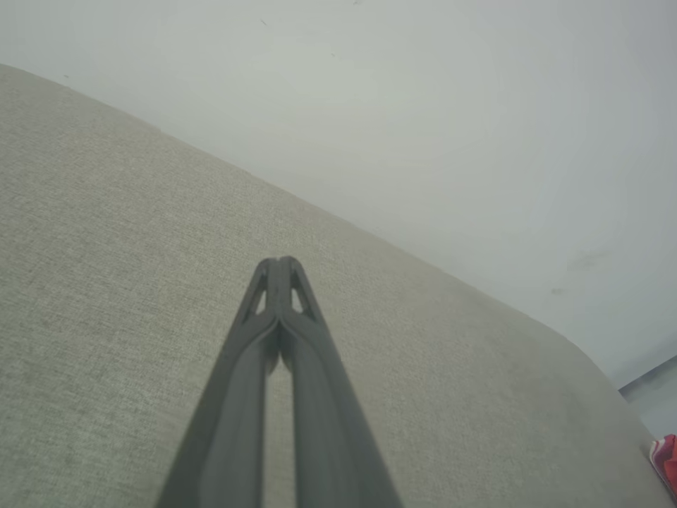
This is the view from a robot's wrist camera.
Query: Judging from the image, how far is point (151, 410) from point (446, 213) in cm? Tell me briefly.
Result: Close to 66.9 cm.
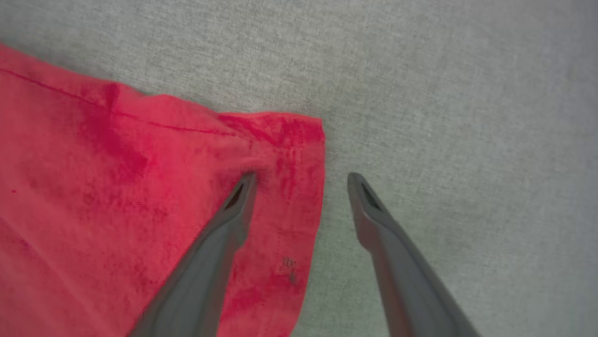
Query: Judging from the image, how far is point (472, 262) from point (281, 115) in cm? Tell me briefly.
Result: Close to 14.5 cm.
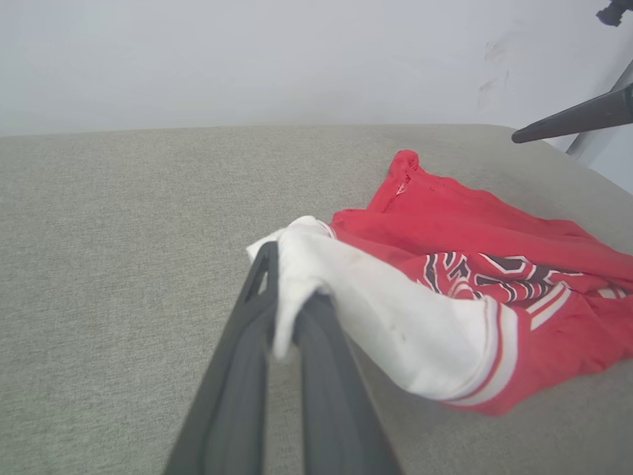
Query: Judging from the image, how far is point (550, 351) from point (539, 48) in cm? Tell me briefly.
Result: Close to 83.1 cm.
